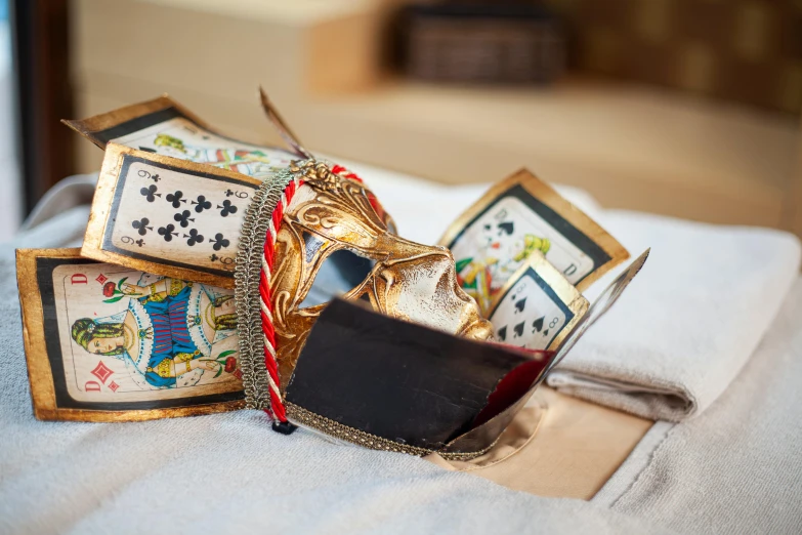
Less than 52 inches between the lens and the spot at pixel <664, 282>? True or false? True
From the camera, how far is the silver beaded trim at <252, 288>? About 23.8 inches
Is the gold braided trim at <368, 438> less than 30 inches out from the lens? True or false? True
